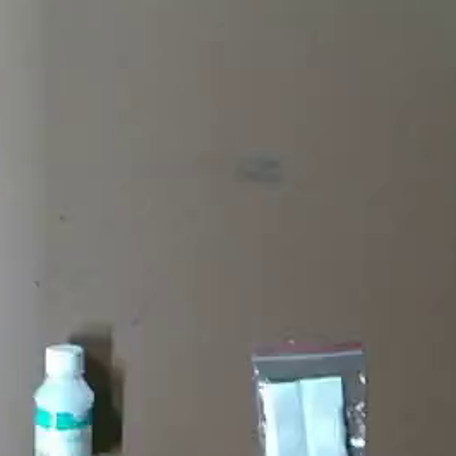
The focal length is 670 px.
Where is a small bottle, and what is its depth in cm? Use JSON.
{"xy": [64, 398], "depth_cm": 50.7}
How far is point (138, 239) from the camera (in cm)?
53.2
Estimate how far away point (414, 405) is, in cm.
54.5
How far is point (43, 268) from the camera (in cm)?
53.6
